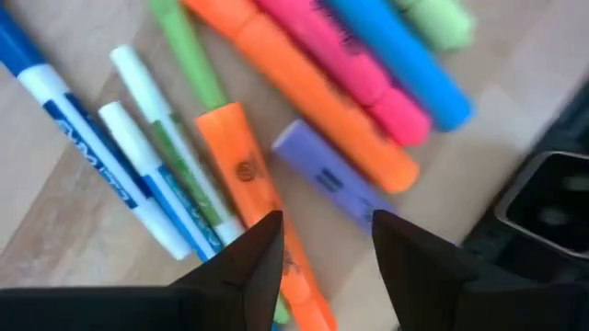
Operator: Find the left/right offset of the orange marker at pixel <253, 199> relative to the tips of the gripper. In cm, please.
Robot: 2.9 left
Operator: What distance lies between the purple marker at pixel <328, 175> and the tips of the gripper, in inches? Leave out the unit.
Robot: 1.2
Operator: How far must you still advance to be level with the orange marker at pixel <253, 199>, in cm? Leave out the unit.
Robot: 2.3
